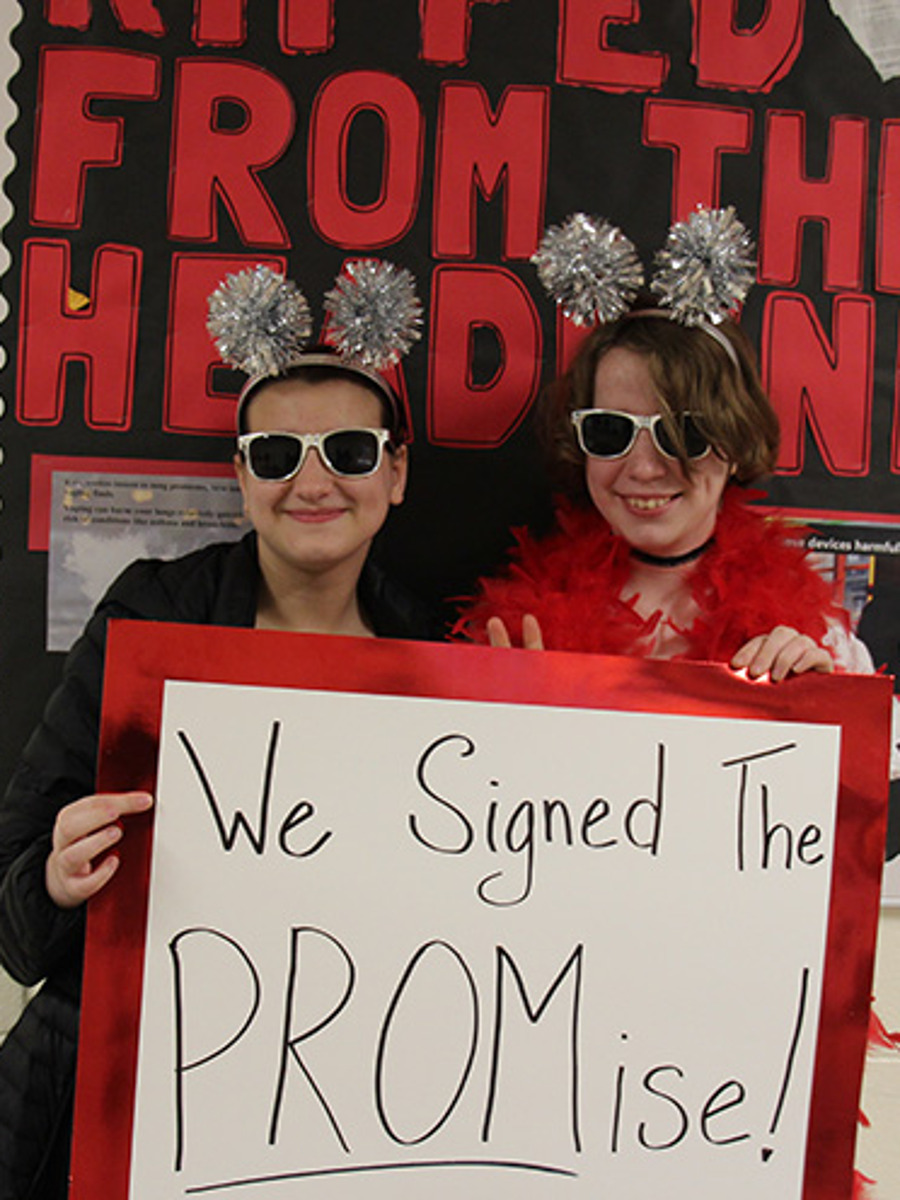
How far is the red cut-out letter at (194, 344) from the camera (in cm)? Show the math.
Edge pixels: (228, 254), (213, 436)
Actual span: about 20.4 cm
Apparent span = sqrt((228 - 213)^2 + (436 - 254)^2) = 183 px
Focal length: about 1150 px
Distance from the camera = focal length * actual span / apparent span = 1150 * 20.4 / 183 = 128.2 cm
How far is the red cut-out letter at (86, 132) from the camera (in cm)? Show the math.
Edge pixels: (90, 47), (76, 228)
Actual span: about 19.9 cm
Apparent span = sqrt((90 - 76)^2 + (228 - 47)^2) = 182 px
Distance from the camera = focal length * actual span / apparent span = 1150 * 19.9 / 182 = 125.7 cm
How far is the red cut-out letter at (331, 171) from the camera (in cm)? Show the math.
Edge pixels: (369, 71), (362, 250)
Actual span: about 20.2 cm
Apparent span = sqrt((369 - 362)^2 + (250 - 71)^2) = 179 px
Distance from the camera = focal length * actual span / apparent span = 1150 * 20.2 / 179 = 129.8 cm
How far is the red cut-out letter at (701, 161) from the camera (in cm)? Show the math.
Edge pixels: (675, 100), (675, 222)
Actual span: about 14.0 cm
Apparent span = 222 - 100 = 122 px
Distance from the camera = focal length * actual span / apparent span = 1150 * 14.0 / 122 = 132.0 cm
